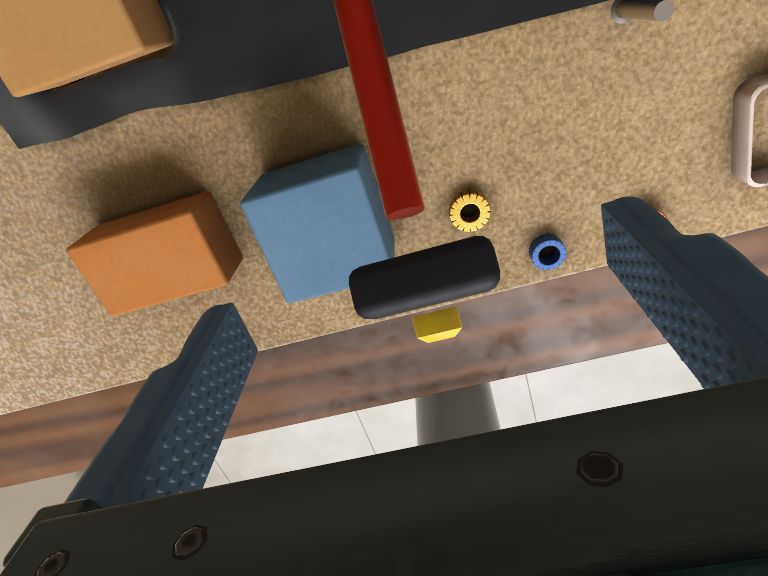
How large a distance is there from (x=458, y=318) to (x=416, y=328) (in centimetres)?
1.8

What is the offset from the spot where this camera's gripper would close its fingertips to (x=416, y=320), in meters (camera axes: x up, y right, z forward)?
(-0.015, 0.005, 0.059)

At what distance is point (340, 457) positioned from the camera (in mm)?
1588

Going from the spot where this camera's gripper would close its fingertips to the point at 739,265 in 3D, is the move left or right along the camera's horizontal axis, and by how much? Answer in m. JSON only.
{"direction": "right", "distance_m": 0.060}

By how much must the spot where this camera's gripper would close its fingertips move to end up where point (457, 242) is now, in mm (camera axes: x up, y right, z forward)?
(16, 20, 44)

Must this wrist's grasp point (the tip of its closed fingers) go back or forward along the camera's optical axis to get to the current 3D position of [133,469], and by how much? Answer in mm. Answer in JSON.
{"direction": "back", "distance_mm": 51}

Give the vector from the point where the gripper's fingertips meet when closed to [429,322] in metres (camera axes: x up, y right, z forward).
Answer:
(-0.016, 0.010, 0.055)

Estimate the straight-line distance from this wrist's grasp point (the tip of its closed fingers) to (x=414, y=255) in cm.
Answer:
4.7

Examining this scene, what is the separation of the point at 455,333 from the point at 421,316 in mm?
16

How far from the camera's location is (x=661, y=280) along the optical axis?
107mm

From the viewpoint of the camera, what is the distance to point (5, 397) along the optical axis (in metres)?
0.49

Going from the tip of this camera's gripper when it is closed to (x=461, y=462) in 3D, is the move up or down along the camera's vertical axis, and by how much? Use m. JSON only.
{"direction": "down", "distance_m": 0.023}

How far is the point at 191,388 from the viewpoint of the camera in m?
0.12

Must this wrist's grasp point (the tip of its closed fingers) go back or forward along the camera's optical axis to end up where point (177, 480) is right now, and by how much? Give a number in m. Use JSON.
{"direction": "back", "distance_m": 0.041}

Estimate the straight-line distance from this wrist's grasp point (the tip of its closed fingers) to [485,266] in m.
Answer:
0.05

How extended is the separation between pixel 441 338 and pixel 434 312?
11 mm

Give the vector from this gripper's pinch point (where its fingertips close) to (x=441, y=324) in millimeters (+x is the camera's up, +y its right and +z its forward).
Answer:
(-16, 14, 54)

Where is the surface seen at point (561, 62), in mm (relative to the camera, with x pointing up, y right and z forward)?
(147, 115, 328)

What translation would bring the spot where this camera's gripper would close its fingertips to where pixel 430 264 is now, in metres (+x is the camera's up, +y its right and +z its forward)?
(0.008, 0.009, 0.043)

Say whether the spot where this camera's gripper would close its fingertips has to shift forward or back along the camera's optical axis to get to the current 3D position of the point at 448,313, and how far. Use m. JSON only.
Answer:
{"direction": "forward", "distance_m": 0.055}
